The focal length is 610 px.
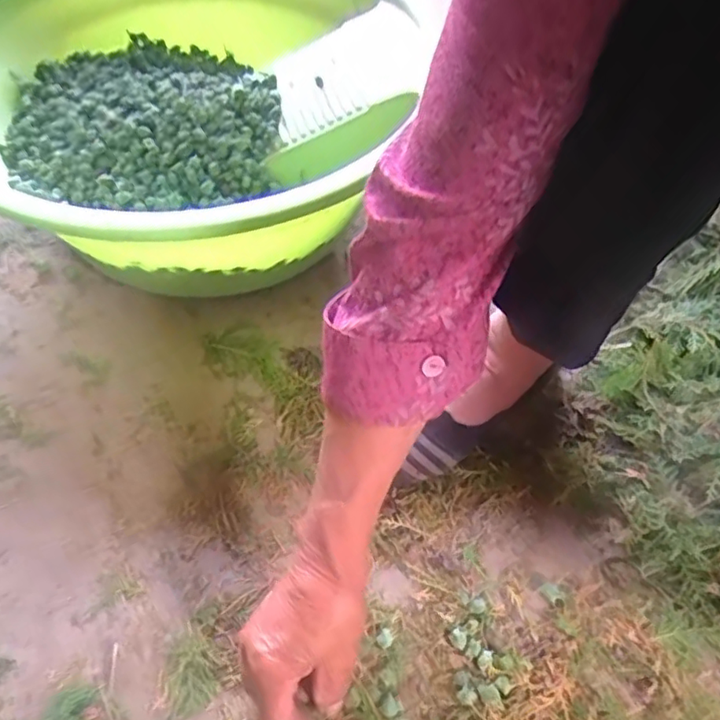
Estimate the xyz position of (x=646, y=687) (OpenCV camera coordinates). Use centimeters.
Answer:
(19.9, 22.8, 40.5)

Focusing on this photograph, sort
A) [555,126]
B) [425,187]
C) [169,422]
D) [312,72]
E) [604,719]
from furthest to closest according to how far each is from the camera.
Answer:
[312,72] > [169,422] > [604,719] > [425,187] > [555,126]

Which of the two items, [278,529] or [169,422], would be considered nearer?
[278,529]

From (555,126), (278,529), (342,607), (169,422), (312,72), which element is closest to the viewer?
(555,126)

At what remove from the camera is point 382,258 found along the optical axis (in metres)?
0.324

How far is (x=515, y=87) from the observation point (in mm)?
251

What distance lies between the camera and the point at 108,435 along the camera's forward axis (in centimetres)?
51.9

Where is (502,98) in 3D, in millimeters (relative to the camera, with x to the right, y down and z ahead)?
(56, -102, 254)

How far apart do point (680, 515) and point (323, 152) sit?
0.457 meters

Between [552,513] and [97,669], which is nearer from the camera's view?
[97,669]

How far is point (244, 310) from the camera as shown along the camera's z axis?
60.6 cm

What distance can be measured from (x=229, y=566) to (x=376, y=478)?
0.170 meters

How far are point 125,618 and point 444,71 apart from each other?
403 millimetres

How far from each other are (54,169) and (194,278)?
0.177 metres

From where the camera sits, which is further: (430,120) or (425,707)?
(425,707)

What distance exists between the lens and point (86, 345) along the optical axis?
22.62 inches

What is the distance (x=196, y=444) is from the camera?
51.5 centimetres

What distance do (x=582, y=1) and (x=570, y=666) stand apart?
15.50 inches

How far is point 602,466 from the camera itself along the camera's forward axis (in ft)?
1.681

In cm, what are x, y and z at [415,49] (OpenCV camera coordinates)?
(5.7, -32.0, 67.3)

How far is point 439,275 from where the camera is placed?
1.012 feet

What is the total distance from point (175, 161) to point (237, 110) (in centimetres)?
8.3

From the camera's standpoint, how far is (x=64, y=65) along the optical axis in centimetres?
68.1
